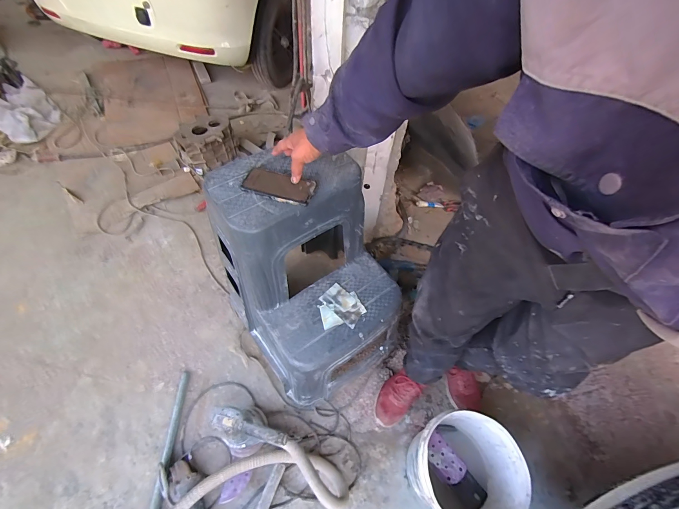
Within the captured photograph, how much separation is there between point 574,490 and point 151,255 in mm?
1763

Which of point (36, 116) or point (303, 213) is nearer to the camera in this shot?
point (303, 213)

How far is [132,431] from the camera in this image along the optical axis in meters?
1.013

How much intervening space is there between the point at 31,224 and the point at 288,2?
1.734 m

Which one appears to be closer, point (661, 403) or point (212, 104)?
point (661, 403)

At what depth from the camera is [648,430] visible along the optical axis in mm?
1064

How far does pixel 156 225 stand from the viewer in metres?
1.444

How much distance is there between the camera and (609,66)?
16.6 cm

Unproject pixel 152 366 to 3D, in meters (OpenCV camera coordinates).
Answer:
(-0.664, 0.397, 1.109)

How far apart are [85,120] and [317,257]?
1.668 meters

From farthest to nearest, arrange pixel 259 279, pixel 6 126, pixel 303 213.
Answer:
pixel 6 126, pixel 259 279, pixel 303 213

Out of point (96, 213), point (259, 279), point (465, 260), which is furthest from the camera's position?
point (96, 213)

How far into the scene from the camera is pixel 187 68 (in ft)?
7.242

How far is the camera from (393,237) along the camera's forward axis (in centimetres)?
141.7

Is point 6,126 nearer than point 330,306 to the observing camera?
No

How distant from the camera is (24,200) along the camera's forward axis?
56.76 inches

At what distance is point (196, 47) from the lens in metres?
1.658

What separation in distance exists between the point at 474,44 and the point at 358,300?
0.753 metres

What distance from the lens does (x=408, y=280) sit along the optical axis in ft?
4.274

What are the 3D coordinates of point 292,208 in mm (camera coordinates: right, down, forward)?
(-102, -100, 684)

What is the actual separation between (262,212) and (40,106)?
2.211 m

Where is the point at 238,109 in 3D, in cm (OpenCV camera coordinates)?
(-66.8, -96.0, 206.0)

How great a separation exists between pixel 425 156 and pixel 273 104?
994 millimetres
